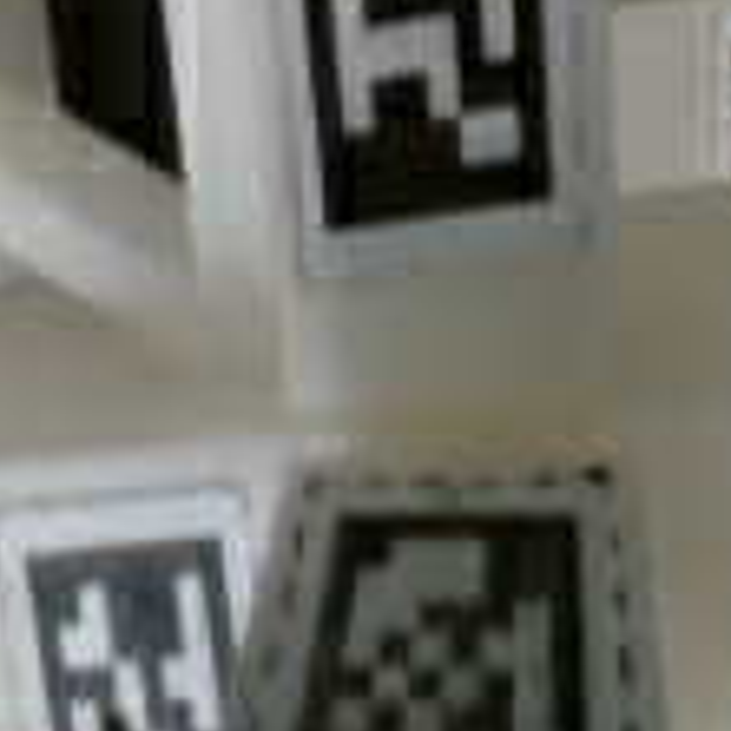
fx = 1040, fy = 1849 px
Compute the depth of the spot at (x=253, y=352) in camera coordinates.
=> Depth: 11 cm.
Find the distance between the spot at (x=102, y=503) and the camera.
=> It's 11 cm away.
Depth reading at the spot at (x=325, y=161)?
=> About 10 cm from the camera.
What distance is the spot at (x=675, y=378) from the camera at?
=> That's 10 cm.
